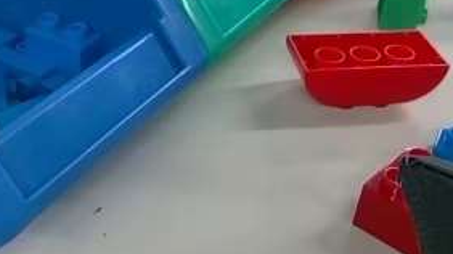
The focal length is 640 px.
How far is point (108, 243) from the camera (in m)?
0.220
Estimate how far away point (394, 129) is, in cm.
26.6
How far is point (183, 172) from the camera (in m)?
0.249
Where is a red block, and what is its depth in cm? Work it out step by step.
Location: (367, 66)
Edge pixels: (298, 72), (449, 66)
Span in the image = √((449 - 298)² + (72 - 66)²) = 151 px
Real span ≈ 6.3 cm
Distance from the camera = focal length · real span / span in the image = 640 · 6.3 / 151 = 26.7 cm
